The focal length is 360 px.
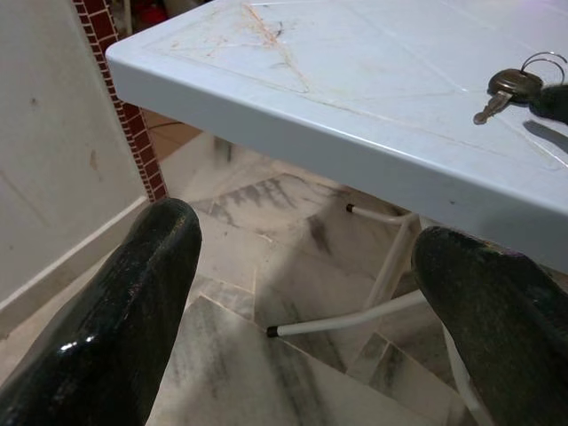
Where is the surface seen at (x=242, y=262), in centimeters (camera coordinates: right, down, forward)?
(-11.5, 14.0, 100.5)

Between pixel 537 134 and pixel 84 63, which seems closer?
pixel 537 134

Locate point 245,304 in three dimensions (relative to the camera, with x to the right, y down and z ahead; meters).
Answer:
(-0.099, 0.240, 0.928)

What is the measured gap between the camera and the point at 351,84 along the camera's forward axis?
0.908 ft

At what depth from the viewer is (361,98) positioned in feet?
0.859

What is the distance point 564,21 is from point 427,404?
76.8 centimetres

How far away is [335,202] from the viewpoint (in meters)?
1.143

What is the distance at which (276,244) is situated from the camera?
1.040 meters

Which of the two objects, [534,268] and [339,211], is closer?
[534,268]

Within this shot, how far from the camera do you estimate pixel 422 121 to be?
0.241 meters

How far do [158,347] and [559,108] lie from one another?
0.286 m

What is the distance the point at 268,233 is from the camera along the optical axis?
3.493ft

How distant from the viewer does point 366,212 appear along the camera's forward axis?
108.0 centimetres

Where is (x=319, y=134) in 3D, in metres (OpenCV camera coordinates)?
(0.024, -0.052, 0.240)

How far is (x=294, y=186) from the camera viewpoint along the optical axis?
119.2 centimetres

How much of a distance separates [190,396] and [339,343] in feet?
1.195

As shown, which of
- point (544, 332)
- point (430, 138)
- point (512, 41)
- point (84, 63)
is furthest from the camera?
point (84, 63)

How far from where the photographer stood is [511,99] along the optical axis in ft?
0.854

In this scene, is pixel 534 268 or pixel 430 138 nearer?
pixel 534 268

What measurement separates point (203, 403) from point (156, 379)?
2.728 ft

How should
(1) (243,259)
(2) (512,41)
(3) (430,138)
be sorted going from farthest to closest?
(1) (243,259) > (2) (512,41) > (3) (430,138)

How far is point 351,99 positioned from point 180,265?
0.212 metres

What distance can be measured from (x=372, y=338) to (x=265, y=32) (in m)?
0.757
